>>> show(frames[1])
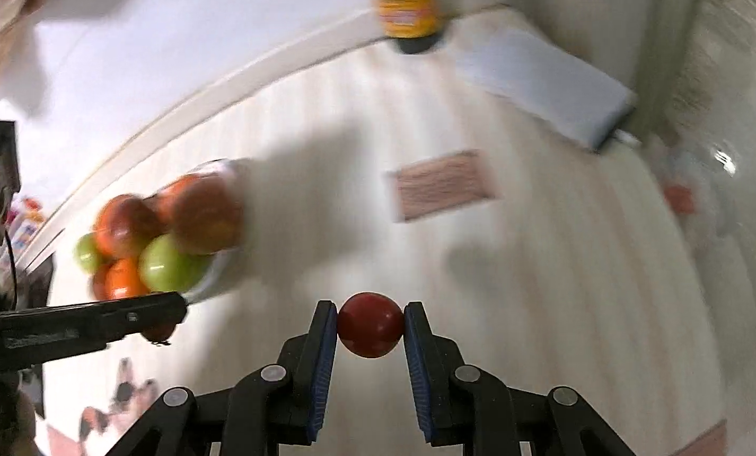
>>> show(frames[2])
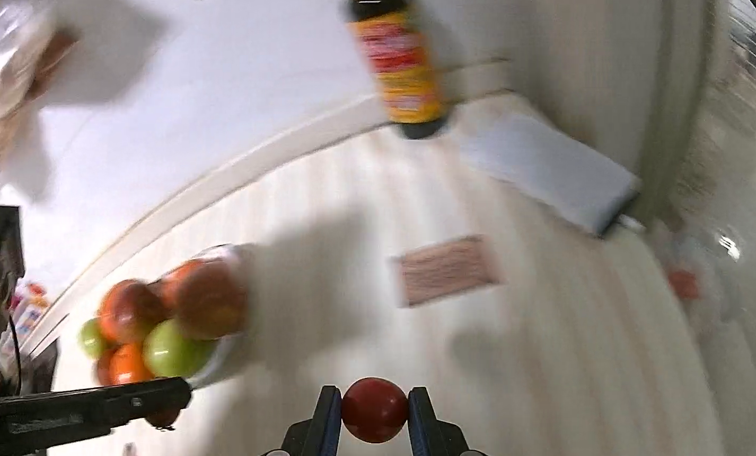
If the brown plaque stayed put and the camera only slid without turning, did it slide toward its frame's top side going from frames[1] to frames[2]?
Yes

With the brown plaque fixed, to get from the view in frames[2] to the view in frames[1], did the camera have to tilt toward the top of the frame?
No

